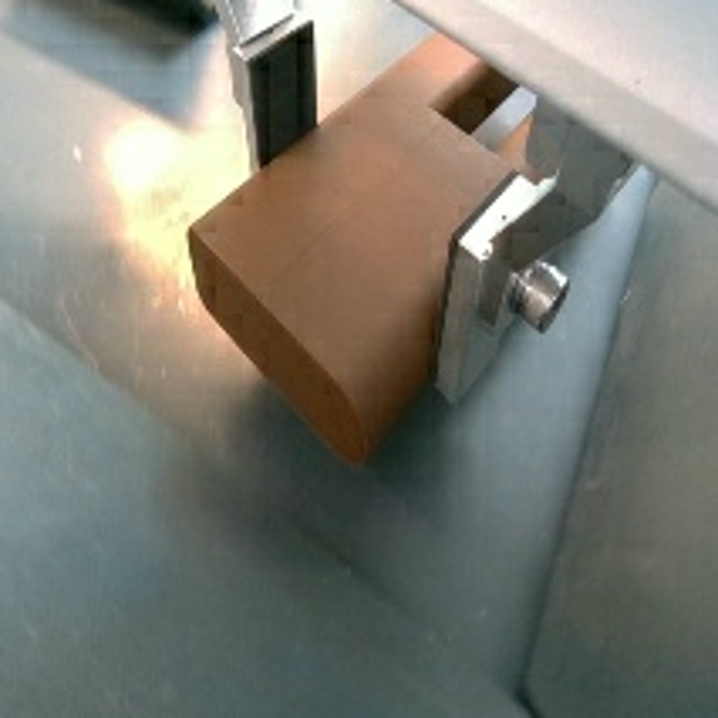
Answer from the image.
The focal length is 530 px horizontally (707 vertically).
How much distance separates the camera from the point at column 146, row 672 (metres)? 0.079 metres
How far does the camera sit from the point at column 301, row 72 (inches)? 5.9 inches
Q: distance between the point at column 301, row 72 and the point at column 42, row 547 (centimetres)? 11.2 centimetres
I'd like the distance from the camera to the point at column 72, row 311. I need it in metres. 0.171 metres
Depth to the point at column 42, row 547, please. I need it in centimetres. 8.8 centimetres
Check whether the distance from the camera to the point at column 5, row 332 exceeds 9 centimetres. Yes
